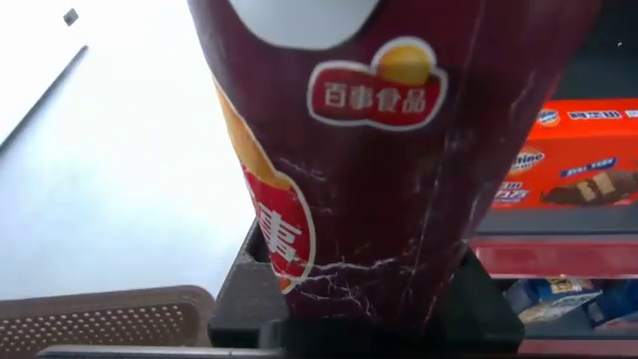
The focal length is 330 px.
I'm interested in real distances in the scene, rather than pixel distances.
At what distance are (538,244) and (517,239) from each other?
0.069ft

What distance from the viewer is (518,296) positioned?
1.768 feet

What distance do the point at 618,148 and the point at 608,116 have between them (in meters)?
0.03

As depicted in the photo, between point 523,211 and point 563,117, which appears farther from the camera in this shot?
point 523,211

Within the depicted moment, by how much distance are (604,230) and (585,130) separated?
0.443ft

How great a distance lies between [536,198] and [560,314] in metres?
0.46

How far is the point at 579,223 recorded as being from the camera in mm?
307

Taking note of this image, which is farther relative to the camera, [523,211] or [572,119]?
[523,211]

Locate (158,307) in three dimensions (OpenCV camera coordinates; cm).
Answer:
(-15.0, 11.6, 30.3)

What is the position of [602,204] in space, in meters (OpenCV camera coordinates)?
(0.268, 0.021, 0.308)

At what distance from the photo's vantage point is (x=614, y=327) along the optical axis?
0.59 meters

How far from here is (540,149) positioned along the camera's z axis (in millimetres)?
241

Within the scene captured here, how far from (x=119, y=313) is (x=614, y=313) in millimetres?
771

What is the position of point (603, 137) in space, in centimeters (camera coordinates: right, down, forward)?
(20.4, -3.2, 23.4)

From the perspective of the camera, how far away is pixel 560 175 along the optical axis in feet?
0.87

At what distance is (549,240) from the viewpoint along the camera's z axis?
0.978ft

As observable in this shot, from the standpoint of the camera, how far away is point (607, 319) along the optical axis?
1.934ft

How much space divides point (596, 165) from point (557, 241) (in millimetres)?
79

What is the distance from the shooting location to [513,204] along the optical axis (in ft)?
0.98

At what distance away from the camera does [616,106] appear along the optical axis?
0.800ft
